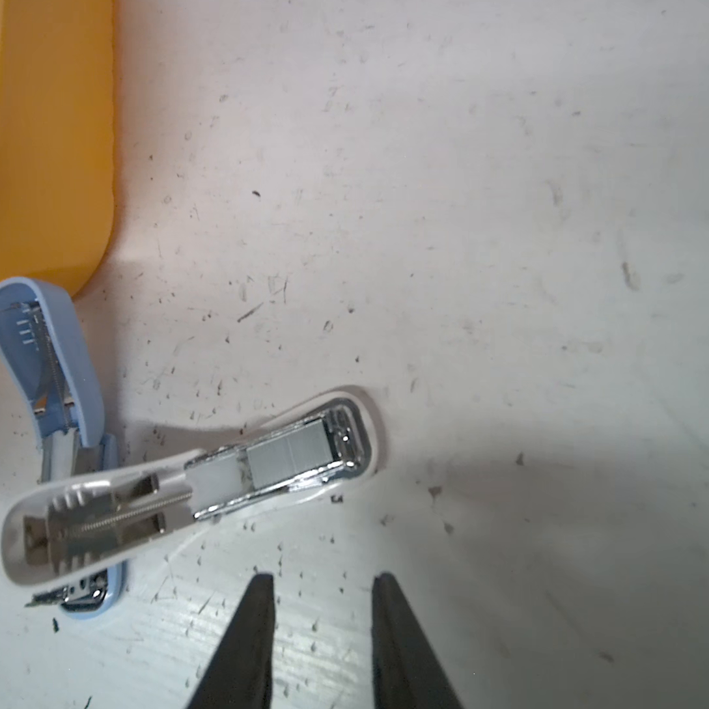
[request] Which way should the camera pan to push the white stapler at x=185, y=495 further from the centre of the view, left or right?
[reply] right
[request] Suppose a hand presses on the camera-view left side of the white stapler at x=185, y=495 and shoves it sideways; will the white stapler at x=185, y=495 go toward the gripper or away from the gripper?
[reply] toward the gripper
